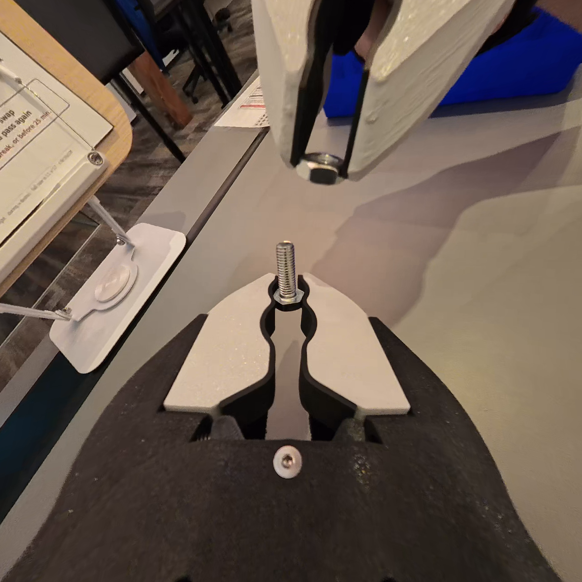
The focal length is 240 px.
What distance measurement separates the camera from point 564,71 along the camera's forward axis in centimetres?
23.0

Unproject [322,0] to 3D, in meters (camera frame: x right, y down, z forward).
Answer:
(0.008, -0.072, 0.061)

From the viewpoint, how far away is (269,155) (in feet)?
1.282

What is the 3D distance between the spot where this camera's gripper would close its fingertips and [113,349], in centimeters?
29.7

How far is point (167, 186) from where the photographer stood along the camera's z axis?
1.543 ft

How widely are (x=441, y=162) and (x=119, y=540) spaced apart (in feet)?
1.125

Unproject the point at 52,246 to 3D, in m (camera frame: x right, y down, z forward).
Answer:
(-2.425, -0.455, 2.483)

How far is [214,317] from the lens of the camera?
94 millimetres

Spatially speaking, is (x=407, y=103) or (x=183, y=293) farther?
(x=183, y=293)

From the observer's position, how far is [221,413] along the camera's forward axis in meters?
0.063

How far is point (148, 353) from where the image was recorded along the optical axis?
11.26 inches

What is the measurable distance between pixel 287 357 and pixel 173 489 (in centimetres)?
18.0

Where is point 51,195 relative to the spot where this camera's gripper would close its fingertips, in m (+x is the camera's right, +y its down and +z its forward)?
(-0.215, -0.078, 0.076)

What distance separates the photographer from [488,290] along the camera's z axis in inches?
7.41

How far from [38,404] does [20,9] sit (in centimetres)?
41.6

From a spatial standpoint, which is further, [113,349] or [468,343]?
[113,349]

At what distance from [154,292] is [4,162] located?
0.595 feet

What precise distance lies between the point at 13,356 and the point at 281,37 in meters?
2.722

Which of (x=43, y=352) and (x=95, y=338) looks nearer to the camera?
(x=95, y=338)

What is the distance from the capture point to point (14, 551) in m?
0.231

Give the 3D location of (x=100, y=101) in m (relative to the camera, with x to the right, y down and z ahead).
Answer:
(-0.198, -0.197, 0.254)

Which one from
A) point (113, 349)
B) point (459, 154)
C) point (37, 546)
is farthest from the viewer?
point (113, 349)

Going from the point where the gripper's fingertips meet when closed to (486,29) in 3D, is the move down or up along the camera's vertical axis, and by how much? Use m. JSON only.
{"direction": "up", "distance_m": 0.051}

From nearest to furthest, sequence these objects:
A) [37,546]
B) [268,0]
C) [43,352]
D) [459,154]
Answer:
[37,546] < [268,0] < [459,154] < [43,352]

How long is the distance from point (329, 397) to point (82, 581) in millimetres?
53

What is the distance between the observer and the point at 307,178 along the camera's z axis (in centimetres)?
7.2

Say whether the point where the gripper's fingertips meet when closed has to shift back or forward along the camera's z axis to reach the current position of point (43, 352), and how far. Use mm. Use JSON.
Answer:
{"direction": "forward", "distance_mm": 220}
